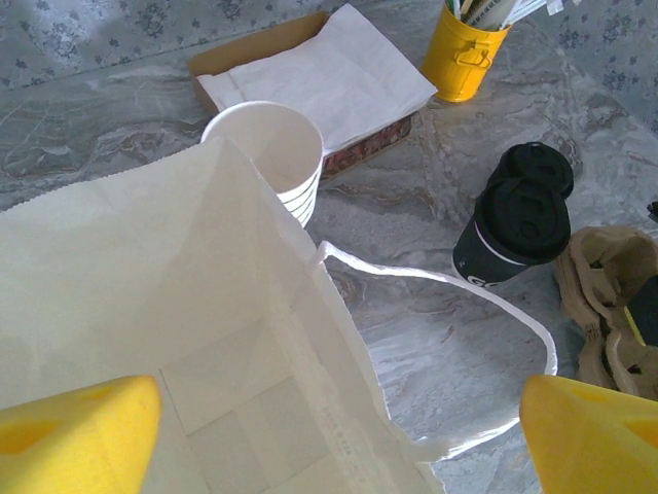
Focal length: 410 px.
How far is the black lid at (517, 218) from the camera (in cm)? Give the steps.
True span ≈ 8.5 cm
Opposite edges: (477, 205), (570, 235)
Apparent span = √((570 − 477)² + (235 − 205)²) = 98 px
Depth = focal length × true span / apparent span = 410 × 8.5 / 98 = 35.6 cm
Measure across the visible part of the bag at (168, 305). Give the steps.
True span ≈ 17.5 cm
Opposite edges: (7, 212), (434, 460)
Apparent span = √((434 − 7)² + (460 − 212)²) = 494 px
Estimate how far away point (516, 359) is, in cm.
42.5
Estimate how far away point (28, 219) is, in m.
0.156
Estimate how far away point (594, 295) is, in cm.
40.5
